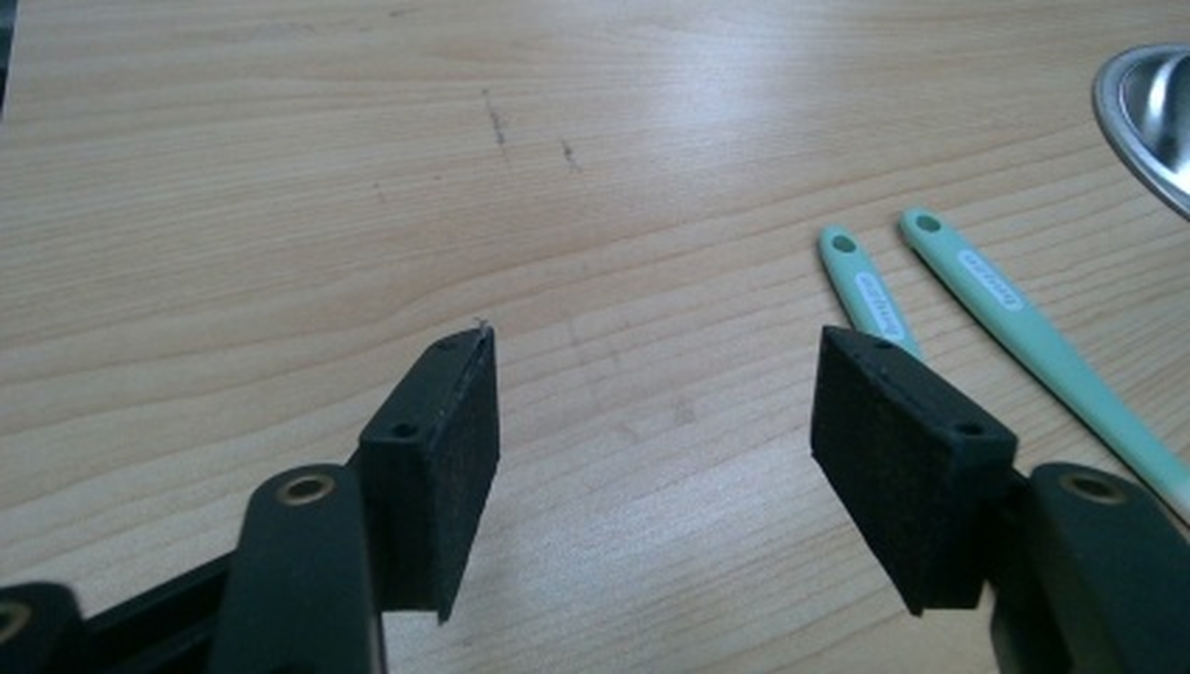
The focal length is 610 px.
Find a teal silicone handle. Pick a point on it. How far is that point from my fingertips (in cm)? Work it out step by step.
Where the fingertips would meet: pixel (647, 377), depth ≈ 11.4 cm
Teal silicone handle: pixel (860, 287), depth ≈ 18.1 cm
Forward = object depth − fingertip depth = 18.1 − 11.4 = 6.7 cm
Right of the fingertips ≈ 6.9 cm
Down from the fingertips ≈ -2.2 cm
Straight-line distance = √(forward² + right² + down²) = √(6.7² + 6.9² + (-2.2)²) = 9.9 cm
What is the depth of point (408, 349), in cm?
16.4
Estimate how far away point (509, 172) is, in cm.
20.2
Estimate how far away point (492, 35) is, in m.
0.24
